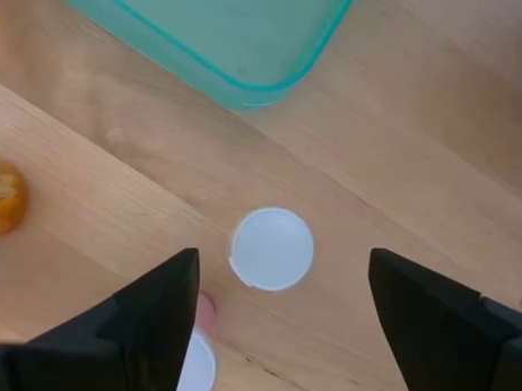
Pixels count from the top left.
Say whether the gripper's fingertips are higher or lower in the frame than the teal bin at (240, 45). lower
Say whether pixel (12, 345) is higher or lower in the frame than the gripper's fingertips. lower
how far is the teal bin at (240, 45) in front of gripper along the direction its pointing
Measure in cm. 10.0
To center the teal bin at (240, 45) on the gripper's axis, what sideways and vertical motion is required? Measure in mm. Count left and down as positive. [21, -66]
